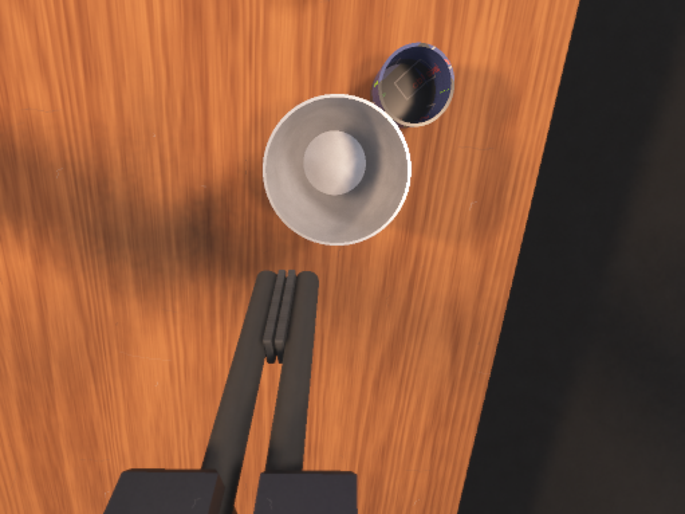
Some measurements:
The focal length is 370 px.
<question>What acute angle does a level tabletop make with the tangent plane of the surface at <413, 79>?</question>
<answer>0°</answer>
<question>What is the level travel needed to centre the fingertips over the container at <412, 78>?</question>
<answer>4.3 inches</answer>
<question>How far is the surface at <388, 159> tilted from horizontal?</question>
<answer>81°</answer>
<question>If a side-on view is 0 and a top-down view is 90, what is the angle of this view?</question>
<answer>72°</answer>
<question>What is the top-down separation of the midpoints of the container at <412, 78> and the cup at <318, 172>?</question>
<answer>3.2 inches</answer>
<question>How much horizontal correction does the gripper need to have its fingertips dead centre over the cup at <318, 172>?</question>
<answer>1.2 inches</answer>
